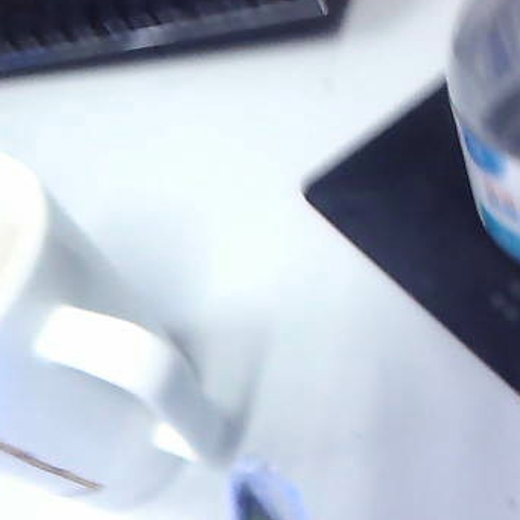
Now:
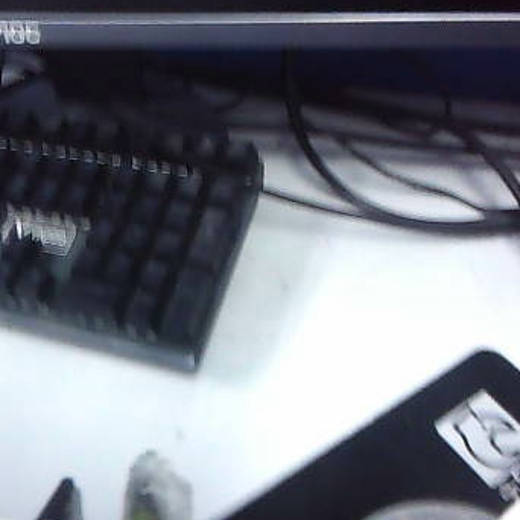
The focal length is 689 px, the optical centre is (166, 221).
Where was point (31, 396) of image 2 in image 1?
[184, 102]
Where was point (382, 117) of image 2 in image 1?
out of view
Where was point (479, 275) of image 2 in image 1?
out of view
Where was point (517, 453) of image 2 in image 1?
out of view
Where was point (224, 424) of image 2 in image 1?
[371, 68]
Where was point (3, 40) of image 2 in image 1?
out of view
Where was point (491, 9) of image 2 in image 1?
out of view
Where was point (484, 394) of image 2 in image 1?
out of view
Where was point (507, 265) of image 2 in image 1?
out of view
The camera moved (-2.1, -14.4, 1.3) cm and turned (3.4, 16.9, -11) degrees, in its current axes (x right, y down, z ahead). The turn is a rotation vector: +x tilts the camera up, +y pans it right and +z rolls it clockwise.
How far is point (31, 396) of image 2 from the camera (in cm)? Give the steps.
Match in image 1: (184, 102)
Lens distortion: small
Corrected for the turn = (184, 102) rotated by (-3.4, -16.9, 11) degrees = (-2, 127)
Disparity in y = 127 - 396 = -269 px
Pixels from centre = 127 - 221 = -94 px
Depth = (focal length × move down - pixels from centre × move ahead) / disparity = (689 × (-14.4) - (-94) × 1.3) / (-269) = (-9921.6 - (-122.2)) / (-269) = -9799.4 / (-269) = 36.4 cm
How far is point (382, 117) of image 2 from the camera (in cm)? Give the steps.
Match in image 1: out of view, so can't triangulate
Depth ≈ 47.3 cm
